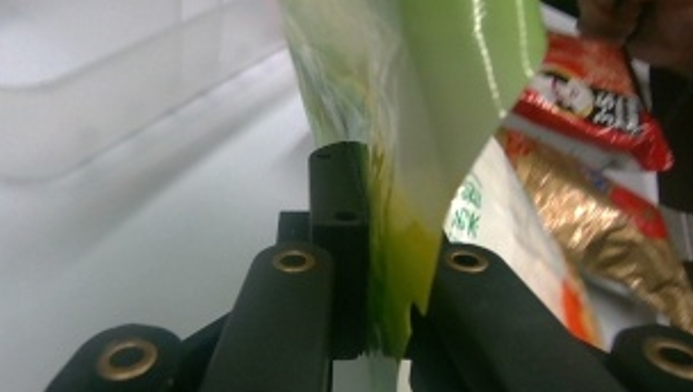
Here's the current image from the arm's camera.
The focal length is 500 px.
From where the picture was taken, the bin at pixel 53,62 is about 9in away.
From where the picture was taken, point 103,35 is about 9in away.
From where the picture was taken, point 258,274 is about 3in away.
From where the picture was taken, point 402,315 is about 3in away.
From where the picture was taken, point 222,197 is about 8in away.
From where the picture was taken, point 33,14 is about 10in away.
